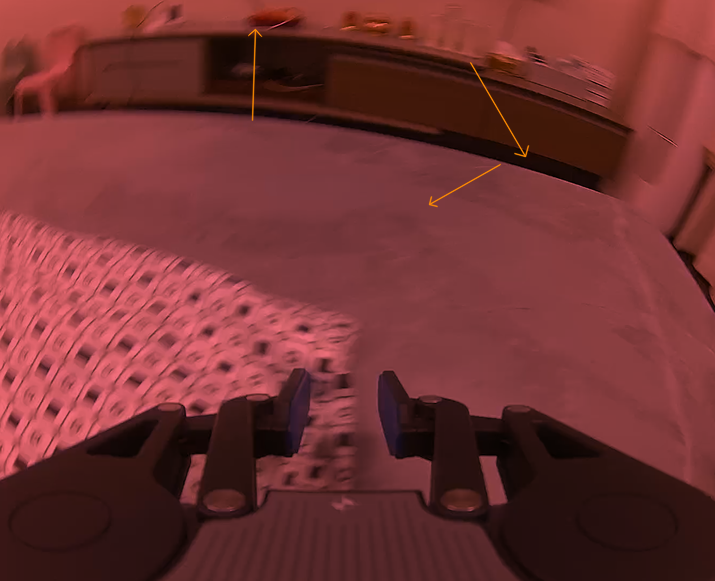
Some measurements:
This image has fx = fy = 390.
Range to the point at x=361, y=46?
Looks like 4.6 ft.

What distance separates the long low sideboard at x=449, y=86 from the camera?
It's 4.4 ft away.

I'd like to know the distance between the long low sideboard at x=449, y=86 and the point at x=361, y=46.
They're about 1.3 ft apart.

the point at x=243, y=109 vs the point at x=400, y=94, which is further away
Farther: the point at x=243, y=109

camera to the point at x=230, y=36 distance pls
Maybe 4.7 ft.

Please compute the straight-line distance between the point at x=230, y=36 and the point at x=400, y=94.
approx 2.7 ft

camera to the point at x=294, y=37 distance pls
The camera is 4.7 ft from the point at x=294, y=37.

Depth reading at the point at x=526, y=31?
About 4.6 ft.

